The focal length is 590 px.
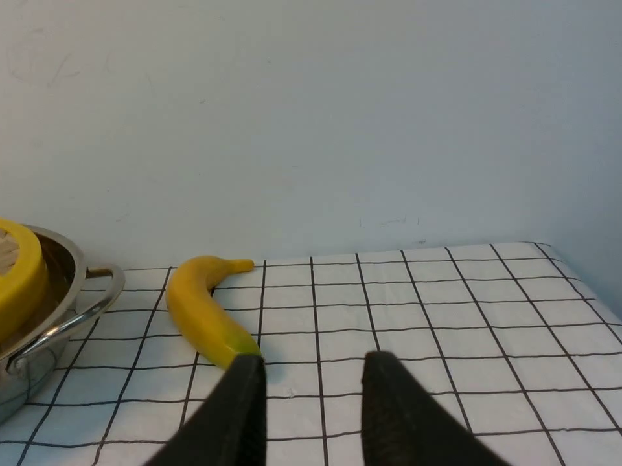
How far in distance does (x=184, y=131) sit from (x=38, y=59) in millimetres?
138

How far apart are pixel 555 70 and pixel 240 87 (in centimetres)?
29.5

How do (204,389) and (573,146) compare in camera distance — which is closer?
(204,389)

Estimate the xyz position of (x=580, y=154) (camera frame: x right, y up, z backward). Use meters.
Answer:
(0.270, 0.079, -0.600)

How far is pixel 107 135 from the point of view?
549mm

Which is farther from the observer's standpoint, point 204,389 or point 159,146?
point 159,146

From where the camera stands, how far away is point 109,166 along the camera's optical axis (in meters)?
0.561

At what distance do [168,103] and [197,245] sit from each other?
0.147 metres

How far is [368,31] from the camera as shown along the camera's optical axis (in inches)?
20.97

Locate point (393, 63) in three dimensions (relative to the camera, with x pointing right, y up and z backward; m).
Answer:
(0.076, 0.156, -0.546)

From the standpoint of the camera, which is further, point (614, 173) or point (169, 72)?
point (614, 173)

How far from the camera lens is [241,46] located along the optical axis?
1.733ft

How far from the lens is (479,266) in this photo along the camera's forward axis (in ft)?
1.954

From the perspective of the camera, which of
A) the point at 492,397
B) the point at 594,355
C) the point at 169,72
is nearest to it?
the point at 492,397

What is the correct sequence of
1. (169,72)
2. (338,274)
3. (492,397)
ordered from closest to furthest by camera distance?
(492,397)
(169,72)
(338,274)

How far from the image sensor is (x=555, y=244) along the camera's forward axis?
64.4 centimetres

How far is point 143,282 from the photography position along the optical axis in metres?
0.574

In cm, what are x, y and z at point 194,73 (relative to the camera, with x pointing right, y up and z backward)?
(-10.6, 14.5, -53.4)

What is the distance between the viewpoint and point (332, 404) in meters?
0.413

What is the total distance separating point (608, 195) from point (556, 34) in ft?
0.596

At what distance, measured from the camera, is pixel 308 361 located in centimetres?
45.9

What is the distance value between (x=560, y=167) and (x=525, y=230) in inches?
2.90

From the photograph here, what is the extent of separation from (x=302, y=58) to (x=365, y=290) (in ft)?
0.729
